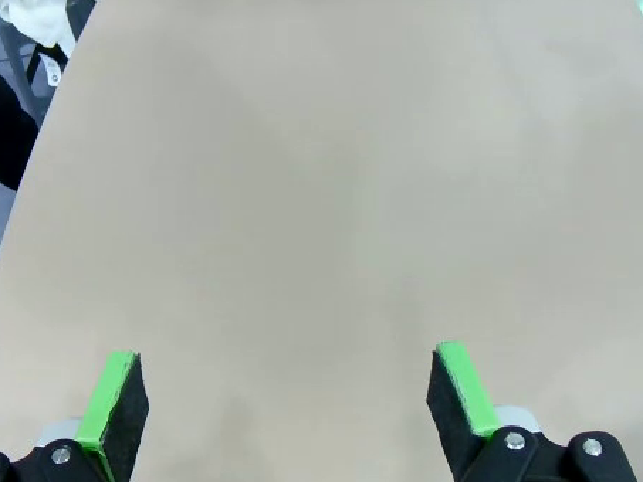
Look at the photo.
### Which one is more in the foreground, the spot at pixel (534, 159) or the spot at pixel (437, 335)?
The spot at pixel (437, 335)

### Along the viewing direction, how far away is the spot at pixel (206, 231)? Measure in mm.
339 millimetres

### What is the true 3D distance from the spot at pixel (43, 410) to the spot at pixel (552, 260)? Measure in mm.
354 millimetres

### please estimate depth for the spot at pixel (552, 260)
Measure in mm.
338 millimetres

